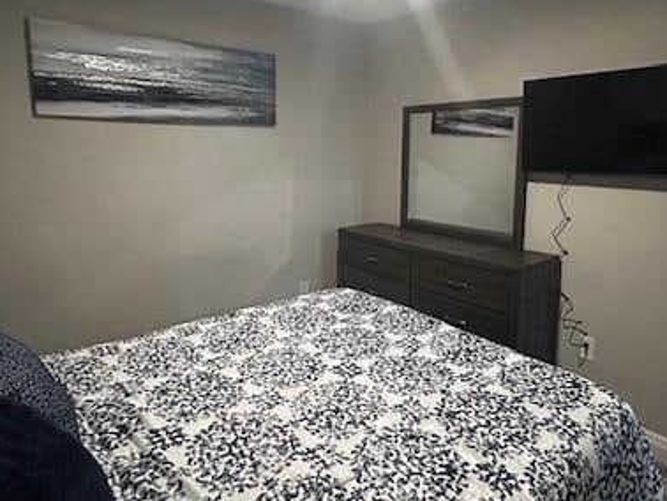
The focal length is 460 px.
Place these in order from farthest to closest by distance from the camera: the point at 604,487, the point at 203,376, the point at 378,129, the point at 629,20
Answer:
the point at 378,129, the point at 629,20, the point at 203,376, the point at 604,487

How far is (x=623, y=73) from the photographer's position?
210cm

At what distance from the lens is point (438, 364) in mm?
1744

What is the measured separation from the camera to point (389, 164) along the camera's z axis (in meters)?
3.54

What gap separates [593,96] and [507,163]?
634 mm

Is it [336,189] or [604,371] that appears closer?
[604,371]

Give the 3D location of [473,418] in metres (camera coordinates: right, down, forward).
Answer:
(0.42, 0.49, 1.39)

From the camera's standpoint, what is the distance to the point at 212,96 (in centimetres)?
287

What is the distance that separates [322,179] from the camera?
3.52 metres

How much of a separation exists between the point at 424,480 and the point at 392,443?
16 cm

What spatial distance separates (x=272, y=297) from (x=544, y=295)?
6.17ft

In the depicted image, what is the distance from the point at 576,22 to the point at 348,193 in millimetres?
1983

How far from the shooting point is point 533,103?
8.14 ft

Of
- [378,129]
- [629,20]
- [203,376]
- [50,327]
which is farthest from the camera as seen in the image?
[378,129]

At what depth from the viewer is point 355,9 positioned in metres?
3.11

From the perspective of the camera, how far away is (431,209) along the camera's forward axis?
3.28 metres

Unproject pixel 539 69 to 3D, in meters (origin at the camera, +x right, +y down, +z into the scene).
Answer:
(1.20, -1.06, 2.50)

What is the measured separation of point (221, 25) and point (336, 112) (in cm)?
103

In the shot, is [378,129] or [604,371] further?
[378,129]

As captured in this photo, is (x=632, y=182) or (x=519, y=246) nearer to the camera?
(x=632, y=182)

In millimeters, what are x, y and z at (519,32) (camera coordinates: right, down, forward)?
(1121, -1312, 2567)

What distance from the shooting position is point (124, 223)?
108 inches

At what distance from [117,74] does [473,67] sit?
2144 mm
